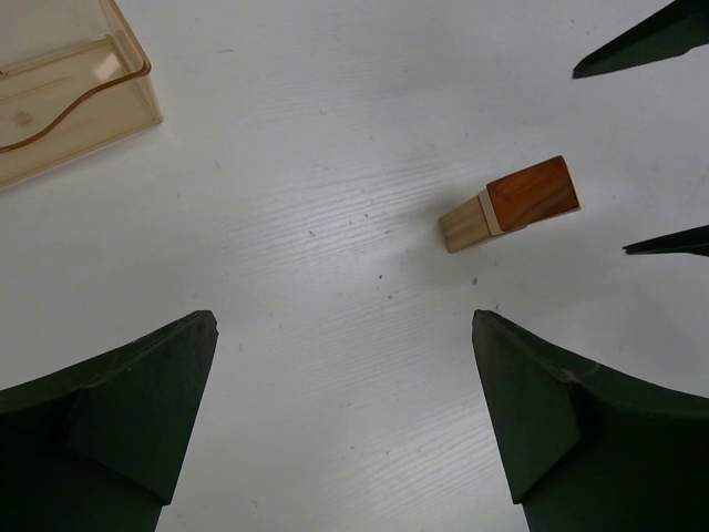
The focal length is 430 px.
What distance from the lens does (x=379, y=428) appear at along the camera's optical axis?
30.3 centimetres

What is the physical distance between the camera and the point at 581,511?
8.0 cm

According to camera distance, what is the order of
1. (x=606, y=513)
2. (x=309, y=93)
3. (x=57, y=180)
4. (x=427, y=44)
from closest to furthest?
(x=606, y=513) < (x=57, y=180) < (x=309, y=93) < (x=427, y=44)

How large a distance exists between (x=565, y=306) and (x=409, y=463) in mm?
179

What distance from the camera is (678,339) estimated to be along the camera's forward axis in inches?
14.86

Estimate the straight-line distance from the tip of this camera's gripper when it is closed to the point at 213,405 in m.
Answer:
0.17

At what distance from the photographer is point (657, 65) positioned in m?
0.42

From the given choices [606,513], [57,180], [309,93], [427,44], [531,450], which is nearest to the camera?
[606,513]

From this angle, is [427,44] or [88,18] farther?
[427,44]

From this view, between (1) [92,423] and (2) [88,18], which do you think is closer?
(1) [92,423]

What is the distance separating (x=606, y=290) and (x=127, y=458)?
379 millimetres

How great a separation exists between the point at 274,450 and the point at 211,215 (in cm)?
16.3

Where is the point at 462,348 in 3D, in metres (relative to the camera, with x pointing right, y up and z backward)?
(0.079, -0.058, -0.327)

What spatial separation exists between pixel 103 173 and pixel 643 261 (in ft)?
1.43

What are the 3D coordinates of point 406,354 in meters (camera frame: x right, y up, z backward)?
(0.035, -0.059, -0.316)

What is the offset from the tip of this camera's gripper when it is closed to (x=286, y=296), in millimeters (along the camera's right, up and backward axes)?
(-44, -1, -151)

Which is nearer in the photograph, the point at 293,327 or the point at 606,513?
the point at 606,513

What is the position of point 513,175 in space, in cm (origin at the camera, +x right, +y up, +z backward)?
(8.7, 5.4, -24.2)

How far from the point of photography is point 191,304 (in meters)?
0.28

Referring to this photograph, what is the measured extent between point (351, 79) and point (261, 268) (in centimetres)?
16.5

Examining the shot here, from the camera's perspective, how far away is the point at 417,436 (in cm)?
30.9

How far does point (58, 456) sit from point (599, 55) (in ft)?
0.83

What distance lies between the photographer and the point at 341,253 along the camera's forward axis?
0.32m

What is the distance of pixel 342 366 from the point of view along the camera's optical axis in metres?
0.30

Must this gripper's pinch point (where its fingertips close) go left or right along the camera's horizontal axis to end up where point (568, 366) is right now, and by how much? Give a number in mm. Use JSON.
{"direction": "right", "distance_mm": 51}

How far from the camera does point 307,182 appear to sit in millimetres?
317

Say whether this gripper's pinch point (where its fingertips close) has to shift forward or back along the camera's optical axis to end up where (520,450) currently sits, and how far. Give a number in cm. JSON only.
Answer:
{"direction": "back", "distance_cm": 4.1}
